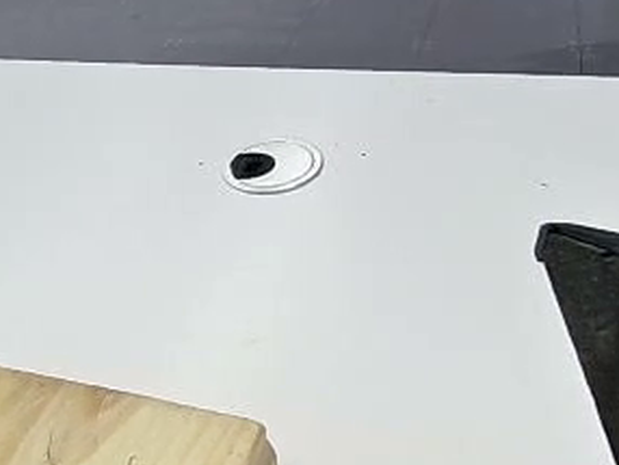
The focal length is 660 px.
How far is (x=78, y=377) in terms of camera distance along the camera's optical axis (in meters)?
0.253

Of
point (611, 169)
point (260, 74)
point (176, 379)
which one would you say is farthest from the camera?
point (260, 74)

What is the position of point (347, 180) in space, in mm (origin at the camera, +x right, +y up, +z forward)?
(19, 27, 350)

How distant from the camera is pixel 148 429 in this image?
0.657 feet

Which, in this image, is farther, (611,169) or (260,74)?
(260,74)

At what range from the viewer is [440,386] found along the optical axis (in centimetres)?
24.3

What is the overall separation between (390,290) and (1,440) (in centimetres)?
16.1

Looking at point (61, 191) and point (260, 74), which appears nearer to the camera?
point (61, 191)

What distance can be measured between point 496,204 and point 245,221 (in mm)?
118

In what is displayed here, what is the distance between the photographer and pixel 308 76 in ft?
1.481

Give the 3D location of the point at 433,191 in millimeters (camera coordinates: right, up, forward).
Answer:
(60, 21, 335)

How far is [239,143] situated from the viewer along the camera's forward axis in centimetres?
38.8

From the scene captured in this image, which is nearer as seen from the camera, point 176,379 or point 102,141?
point 176,379

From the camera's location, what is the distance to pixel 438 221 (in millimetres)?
316

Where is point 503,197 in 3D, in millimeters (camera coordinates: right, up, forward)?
(89, 17, 327)

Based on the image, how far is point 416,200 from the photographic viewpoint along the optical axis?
1.086ft

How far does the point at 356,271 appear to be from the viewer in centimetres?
29.3

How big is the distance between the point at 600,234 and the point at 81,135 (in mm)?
379

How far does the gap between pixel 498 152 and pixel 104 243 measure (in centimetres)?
20.8

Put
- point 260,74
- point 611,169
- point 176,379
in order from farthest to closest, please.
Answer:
point 260,74 > point 611,169 > point 176,379

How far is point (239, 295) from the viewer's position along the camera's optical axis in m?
0.286

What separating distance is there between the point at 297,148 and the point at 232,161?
38mm

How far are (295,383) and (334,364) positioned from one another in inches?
0.66
